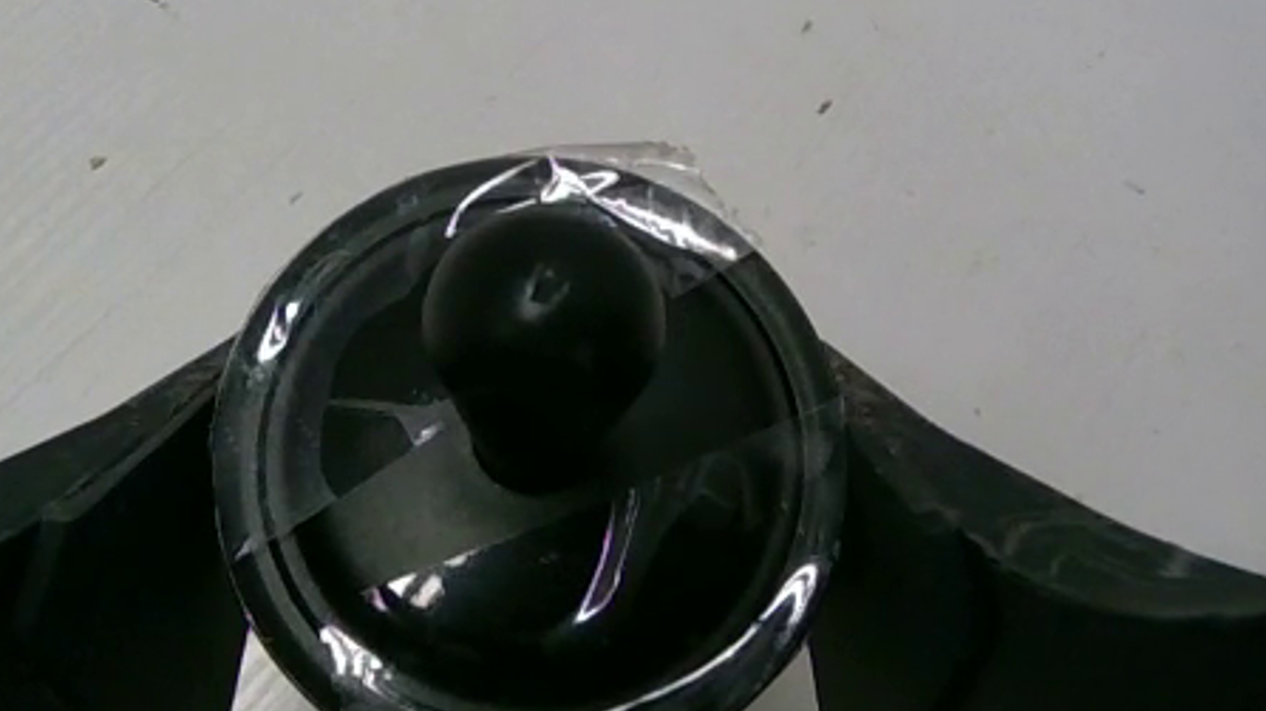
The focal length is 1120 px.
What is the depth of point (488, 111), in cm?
24.6
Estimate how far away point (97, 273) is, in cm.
22.2
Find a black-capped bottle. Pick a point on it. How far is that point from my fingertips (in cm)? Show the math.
Where the fingertips would meet: pixel (530, 363), depth ~ 14.9 cm
Black-capped bottle: pixel (536, 468), depth ~ 10.1 cm
Ahead = object depth - fingertip depth = 10.1 - 14.9 = -4.8 cm
Right of the fingertips ~ 0.2 cm
Down from the fingertips ~ 0.4 cm
Distance = sqrt(ahead**2 + right**2 + down**2) = sqrt((-4.8)**2 + 0.2**2 + 0.4**2) = 4.8 cm
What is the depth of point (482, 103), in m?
0.246
